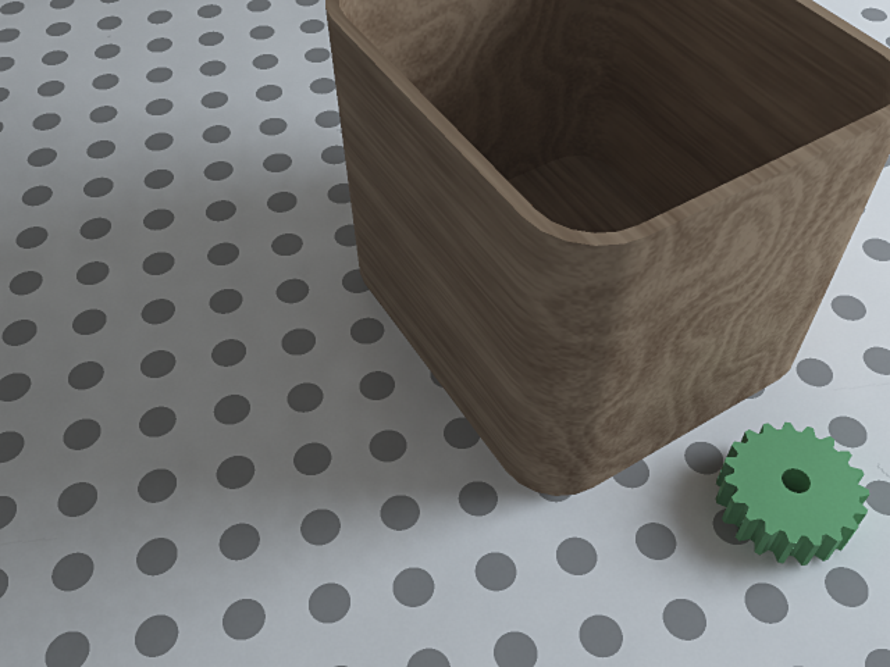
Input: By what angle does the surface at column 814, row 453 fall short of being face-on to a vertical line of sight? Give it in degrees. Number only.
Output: 0
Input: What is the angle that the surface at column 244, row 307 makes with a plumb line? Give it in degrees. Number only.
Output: 90
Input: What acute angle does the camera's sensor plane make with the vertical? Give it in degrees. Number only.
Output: 51
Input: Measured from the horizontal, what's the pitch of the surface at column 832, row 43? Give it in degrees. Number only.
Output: 90
